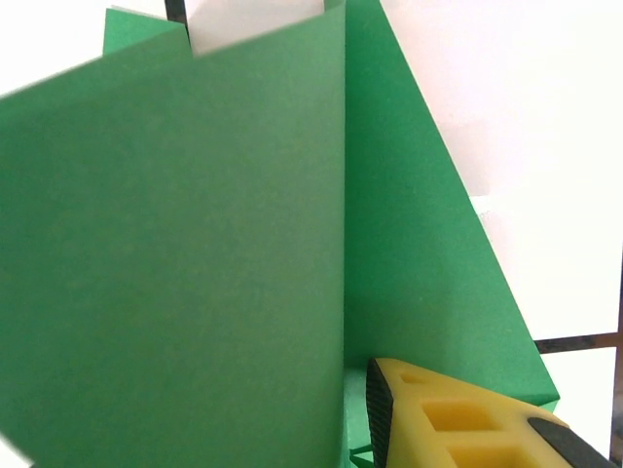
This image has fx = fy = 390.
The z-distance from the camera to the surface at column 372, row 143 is 0.083 m.
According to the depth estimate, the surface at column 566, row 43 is 0.083 m from the camera.
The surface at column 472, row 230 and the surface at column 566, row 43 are 0.045 m apart.
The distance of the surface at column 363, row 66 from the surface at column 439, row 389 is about 0.066 m.
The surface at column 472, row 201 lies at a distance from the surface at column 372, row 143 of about 0.027 m.
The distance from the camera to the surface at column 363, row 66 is 0.080 m.
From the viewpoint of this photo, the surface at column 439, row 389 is 0.073 m away.
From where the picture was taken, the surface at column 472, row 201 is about 0.088 m away.
